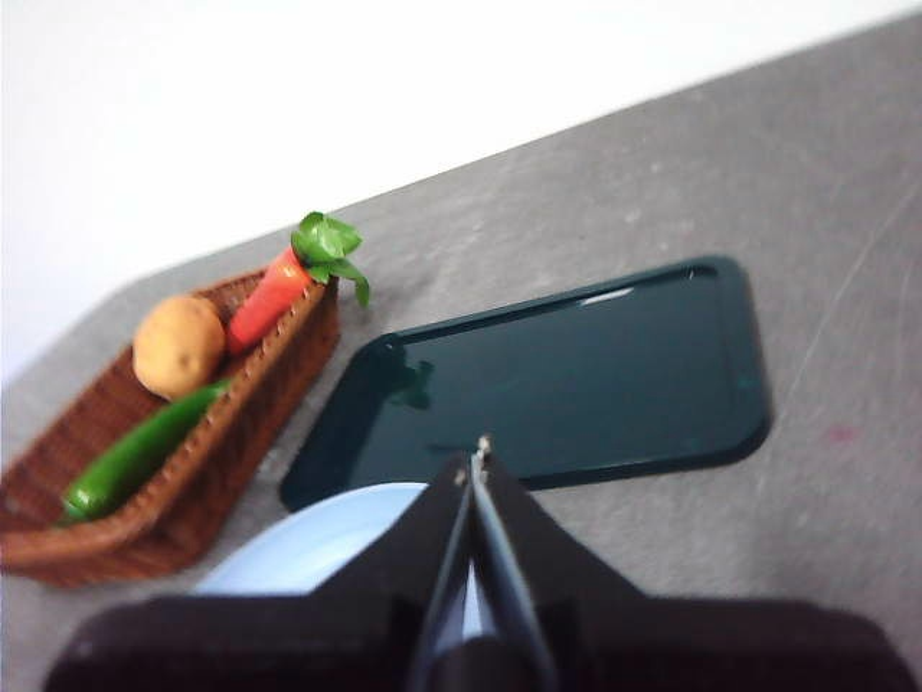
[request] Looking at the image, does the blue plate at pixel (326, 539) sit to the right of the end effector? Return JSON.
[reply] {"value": false}
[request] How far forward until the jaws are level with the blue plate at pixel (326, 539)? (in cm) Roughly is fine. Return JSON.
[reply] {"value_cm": 16}
